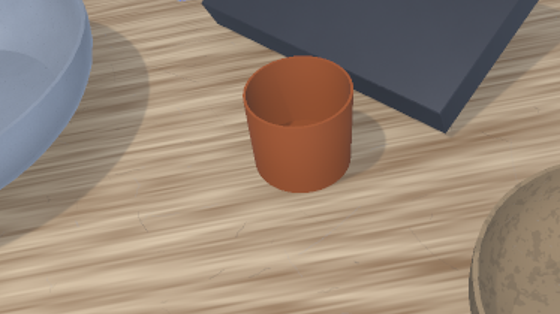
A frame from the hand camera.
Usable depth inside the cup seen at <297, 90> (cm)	3.9
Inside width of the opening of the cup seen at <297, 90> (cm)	4.6
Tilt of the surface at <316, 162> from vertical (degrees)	1
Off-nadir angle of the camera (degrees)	43
